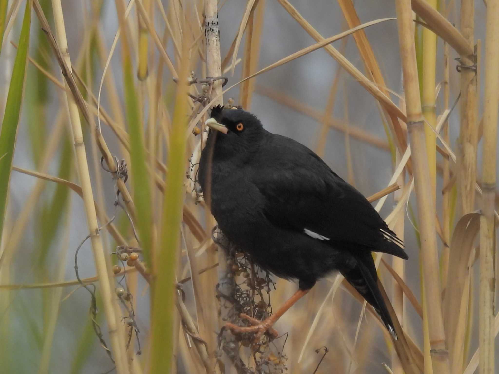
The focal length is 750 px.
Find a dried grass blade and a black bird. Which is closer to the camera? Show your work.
Dried grass blade: pixel (301, 55), depth ≈ 51.8 cm
Black bird: pixel (290, 209), depth ≈ 63.2 cm
Compare the depths: 51.8 < 63.2
Answer: dried grass blade
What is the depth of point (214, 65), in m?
0.55
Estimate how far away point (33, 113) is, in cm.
56.9
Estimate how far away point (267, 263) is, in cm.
61.3
